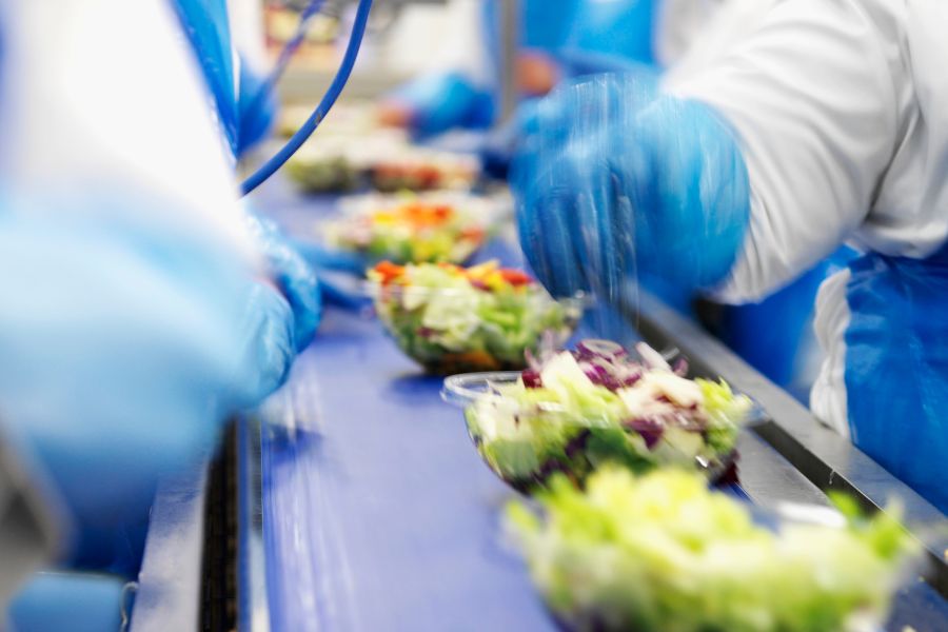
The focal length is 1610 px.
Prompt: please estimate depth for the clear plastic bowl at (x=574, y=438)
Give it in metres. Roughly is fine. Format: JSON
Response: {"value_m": 0.88}

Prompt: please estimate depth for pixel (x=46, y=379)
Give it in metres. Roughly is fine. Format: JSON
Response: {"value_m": 0.66}

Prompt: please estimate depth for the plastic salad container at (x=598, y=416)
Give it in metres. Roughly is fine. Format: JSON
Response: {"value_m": 0.87}

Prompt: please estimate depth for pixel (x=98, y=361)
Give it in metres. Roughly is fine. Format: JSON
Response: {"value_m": 0.67}

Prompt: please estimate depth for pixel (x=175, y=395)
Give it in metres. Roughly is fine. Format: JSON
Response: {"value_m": 0.69}

